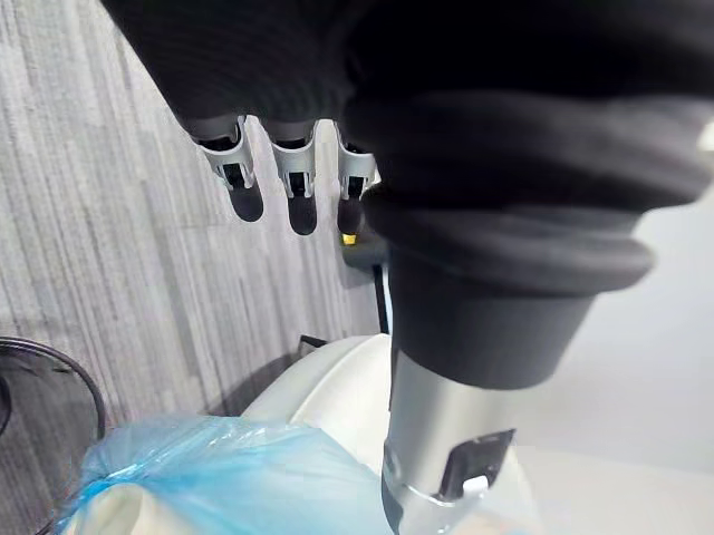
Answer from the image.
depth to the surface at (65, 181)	53.2 centimeters
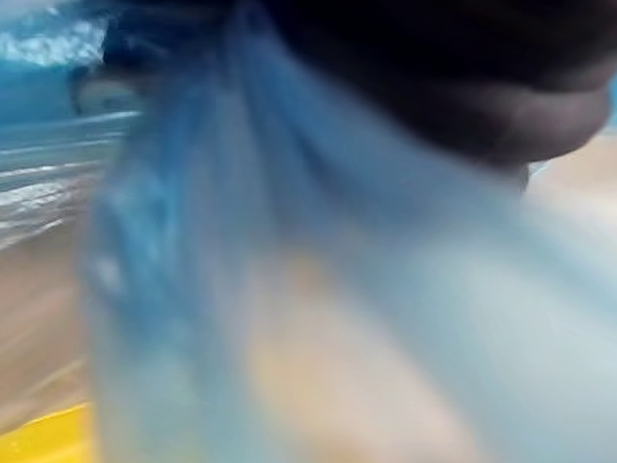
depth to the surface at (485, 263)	13.3 centimeters
